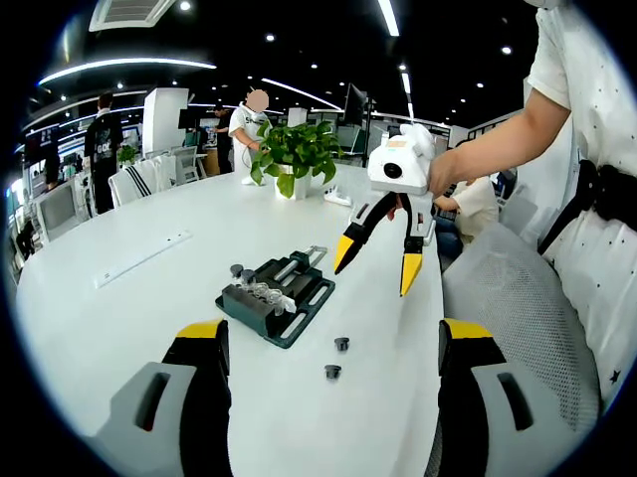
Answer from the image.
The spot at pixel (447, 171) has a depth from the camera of 10.8 inches.
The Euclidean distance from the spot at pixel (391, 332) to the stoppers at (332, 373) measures 4.4 inches.
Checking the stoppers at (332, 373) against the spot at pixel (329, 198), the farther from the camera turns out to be the spot at pixel (329, 198).
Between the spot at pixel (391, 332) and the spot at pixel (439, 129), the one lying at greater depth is the spot at pixel (439, 129).
